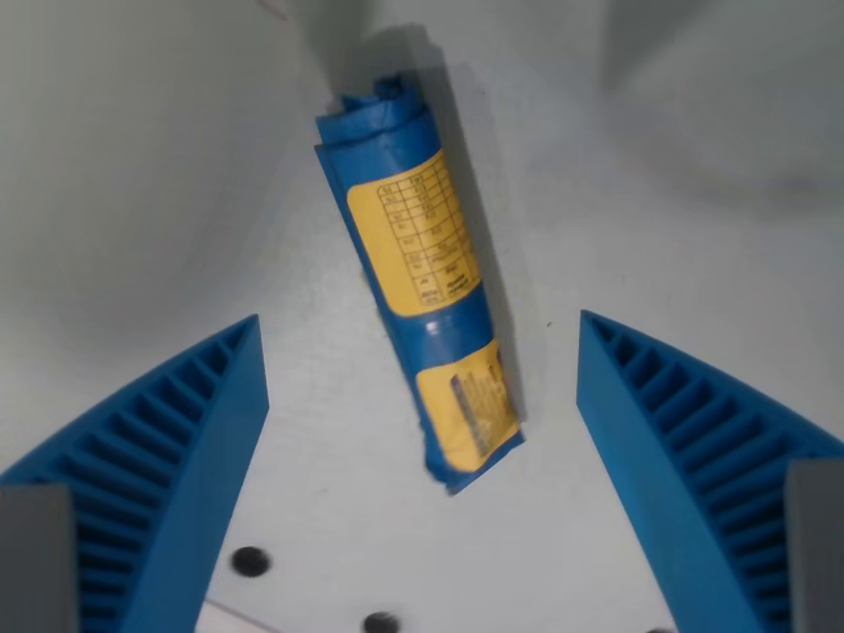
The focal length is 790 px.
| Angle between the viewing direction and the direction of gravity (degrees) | 26 |
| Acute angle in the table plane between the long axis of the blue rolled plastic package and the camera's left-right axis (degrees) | 74 |
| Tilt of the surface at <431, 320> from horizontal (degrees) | 5 |
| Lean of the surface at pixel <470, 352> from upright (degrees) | 74 |
